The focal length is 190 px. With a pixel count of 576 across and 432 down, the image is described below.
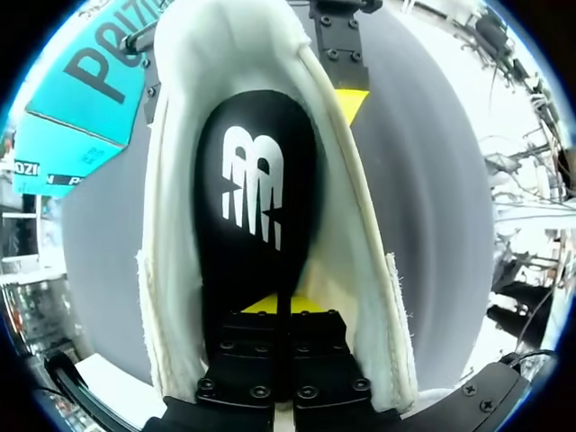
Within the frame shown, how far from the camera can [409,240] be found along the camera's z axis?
0.12 metres

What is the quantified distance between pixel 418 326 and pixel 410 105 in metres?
0.20

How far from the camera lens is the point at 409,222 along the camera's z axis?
0.12 m

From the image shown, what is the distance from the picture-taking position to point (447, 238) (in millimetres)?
121

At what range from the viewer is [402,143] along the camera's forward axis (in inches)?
4.94

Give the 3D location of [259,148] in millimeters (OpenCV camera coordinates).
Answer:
(-15, -40, 98)

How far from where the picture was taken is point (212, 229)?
105mm

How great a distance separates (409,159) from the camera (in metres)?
0.12

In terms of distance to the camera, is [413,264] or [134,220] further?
[134,220]

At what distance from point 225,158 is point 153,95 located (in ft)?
0.20

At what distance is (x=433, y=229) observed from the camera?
0.12 m

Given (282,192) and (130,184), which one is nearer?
(282,192)

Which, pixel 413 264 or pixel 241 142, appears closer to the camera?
pixel 241 142

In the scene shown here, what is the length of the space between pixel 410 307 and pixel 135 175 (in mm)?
287

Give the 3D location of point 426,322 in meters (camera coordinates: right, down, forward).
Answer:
(0.127, 0.093, 0.120)

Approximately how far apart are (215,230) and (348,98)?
0.10 meters

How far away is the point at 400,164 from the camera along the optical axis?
126 millimetres

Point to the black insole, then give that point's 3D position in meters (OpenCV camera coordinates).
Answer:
[256,180], at (-0.017, -0.022, 0.102)
